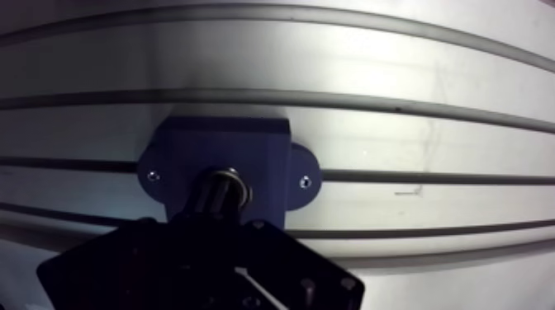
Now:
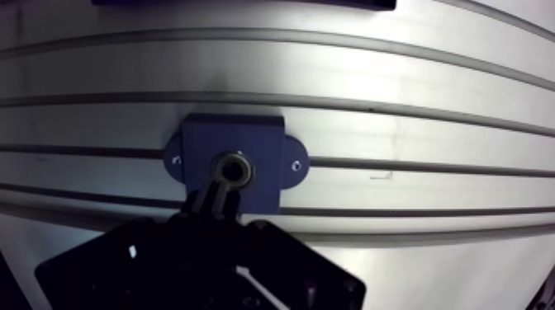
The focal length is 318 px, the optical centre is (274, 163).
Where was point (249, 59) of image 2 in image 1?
[243, 45]
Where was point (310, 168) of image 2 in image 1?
[323, 184]
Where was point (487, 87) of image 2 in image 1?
[532, 84]
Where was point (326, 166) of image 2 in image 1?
[342, 181]
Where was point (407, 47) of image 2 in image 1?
[443, 31]
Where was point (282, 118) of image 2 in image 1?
[286, 121]
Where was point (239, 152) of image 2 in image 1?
[232, 169]
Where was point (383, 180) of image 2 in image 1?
[410, 196]
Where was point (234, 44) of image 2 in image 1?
[223, 26]
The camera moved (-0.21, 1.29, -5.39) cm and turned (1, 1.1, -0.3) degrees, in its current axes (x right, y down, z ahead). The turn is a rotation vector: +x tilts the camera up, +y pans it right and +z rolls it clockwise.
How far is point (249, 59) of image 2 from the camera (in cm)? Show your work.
Match in image 1: (243, 45)
Lens distortion: too large to triangulate
Estimated depth: about 22.5 cm
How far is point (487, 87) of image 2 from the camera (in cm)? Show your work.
Match in image 1: (532, 84)
Lens distortion: too large to triangulate
Estimated depth: about 23.0 cm
